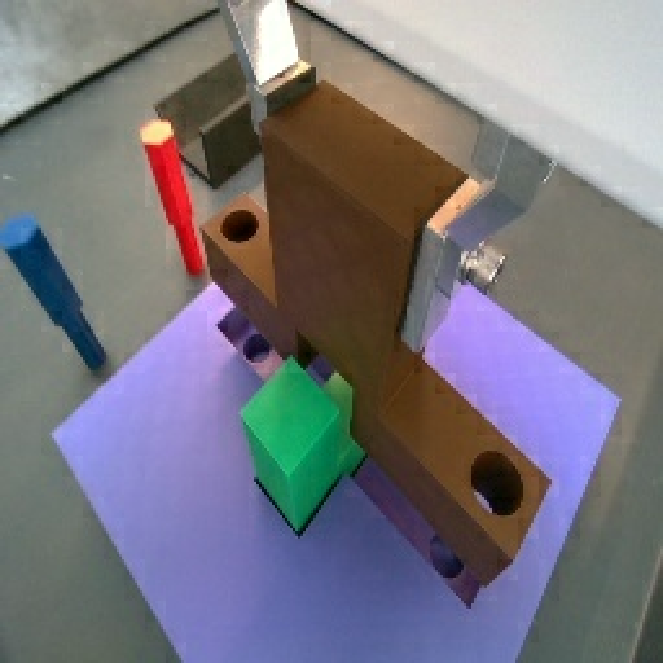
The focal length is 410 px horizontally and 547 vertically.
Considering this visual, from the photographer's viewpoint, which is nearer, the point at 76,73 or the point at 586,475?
the point at 586,475

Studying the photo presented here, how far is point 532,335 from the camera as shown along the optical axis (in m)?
0.252

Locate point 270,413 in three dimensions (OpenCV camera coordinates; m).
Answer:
(-0.022, 0.024, 0.169)

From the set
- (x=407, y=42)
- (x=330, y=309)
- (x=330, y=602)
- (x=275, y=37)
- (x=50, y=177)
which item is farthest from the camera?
(x=50, y=177)

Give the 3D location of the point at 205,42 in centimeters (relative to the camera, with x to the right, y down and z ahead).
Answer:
(-15.6, -29.0, 53.2)

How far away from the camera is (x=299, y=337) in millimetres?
197

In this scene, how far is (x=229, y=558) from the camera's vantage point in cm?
19.4

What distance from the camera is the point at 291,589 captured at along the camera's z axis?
188 mm

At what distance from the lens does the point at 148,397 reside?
9.17 inches

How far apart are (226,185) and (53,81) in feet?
0.817

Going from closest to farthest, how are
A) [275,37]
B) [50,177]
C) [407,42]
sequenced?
[407,42] → [275,37] → [50,177]

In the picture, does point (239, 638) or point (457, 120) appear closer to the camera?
point (239, 638)

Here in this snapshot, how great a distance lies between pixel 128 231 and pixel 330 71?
28.2 centimetres

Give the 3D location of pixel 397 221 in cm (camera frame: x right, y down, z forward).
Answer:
(2.1, -2.4, 11.5)

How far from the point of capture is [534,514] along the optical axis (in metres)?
0.152

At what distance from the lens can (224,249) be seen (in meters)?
0.215

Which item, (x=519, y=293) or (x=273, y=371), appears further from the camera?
(x=519, y=293)

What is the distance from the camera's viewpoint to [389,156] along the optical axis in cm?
12.9

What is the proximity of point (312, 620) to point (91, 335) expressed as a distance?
0.722ft

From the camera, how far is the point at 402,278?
120 millimetres

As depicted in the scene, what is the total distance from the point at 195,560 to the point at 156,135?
0.204 metres

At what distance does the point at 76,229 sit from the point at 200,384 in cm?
23.1

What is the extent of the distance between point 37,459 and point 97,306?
10.1 centimetres
